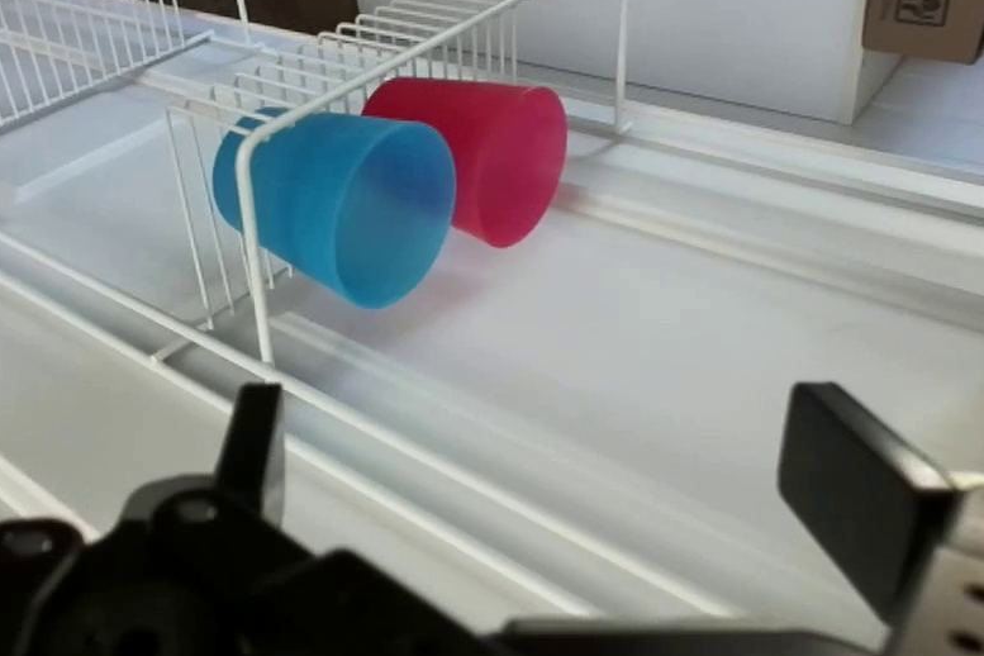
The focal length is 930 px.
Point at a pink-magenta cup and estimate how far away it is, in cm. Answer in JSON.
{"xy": [489, 153], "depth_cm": 39.9}
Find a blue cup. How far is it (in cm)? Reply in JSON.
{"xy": [338, 204], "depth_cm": 36.4}
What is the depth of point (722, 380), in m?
0.386
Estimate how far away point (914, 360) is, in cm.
38.2
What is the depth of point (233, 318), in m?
0.455
